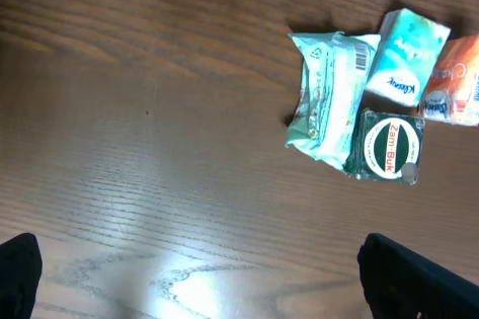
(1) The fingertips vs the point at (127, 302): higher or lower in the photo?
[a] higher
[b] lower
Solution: [a] higher
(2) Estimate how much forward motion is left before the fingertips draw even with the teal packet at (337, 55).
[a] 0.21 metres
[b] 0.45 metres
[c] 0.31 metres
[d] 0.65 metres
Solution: [a] 0.21 metres
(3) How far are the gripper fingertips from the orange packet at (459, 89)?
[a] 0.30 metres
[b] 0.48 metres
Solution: [a] 0.30 metres
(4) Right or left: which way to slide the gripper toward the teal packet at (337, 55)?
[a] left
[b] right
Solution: [b] right
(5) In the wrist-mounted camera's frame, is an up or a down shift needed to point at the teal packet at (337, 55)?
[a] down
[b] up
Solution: [b] up
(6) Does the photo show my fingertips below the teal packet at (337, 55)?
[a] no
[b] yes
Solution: [b] yes
